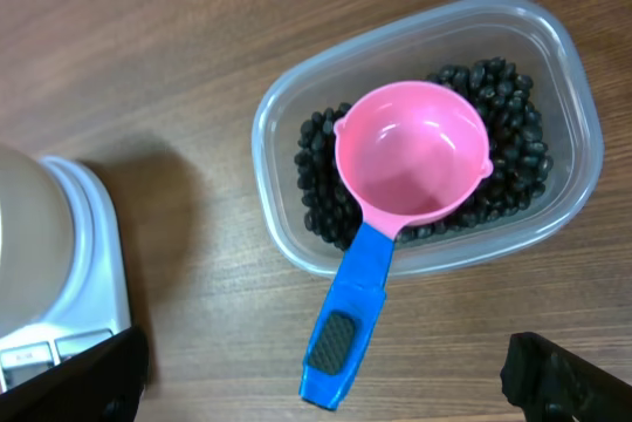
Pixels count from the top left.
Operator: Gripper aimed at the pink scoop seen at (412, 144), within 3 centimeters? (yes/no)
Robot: no
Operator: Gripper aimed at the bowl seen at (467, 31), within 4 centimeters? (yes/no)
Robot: no
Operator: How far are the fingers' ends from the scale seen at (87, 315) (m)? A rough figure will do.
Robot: ~0.30 meters
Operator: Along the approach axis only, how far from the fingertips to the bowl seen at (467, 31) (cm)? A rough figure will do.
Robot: ~13 centimeters
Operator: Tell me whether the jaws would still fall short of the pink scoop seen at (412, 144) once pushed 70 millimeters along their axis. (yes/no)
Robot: yes
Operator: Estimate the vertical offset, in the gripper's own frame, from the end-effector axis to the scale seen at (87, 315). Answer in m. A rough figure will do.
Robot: 0.13 meters down
